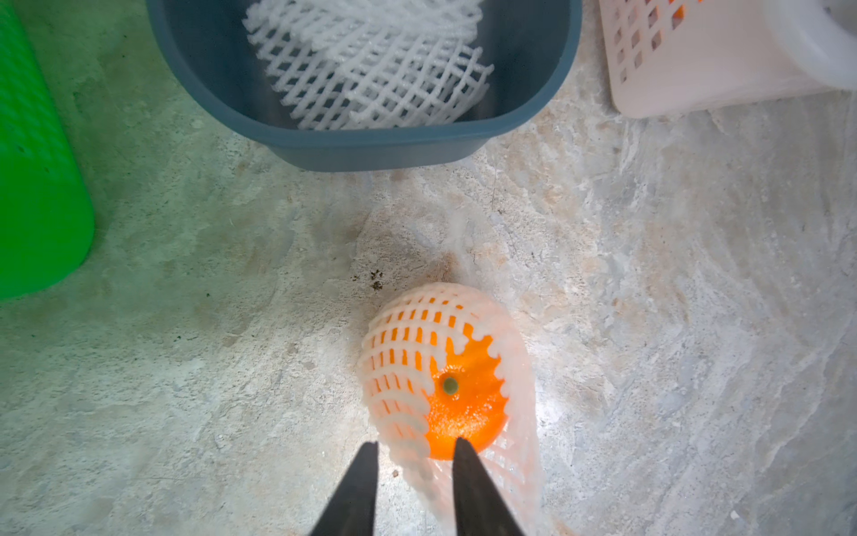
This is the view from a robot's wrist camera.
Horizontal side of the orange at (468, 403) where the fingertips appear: left
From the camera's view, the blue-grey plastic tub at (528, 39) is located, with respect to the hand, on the right.
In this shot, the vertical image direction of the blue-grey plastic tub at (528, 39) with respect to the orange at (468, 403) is up.
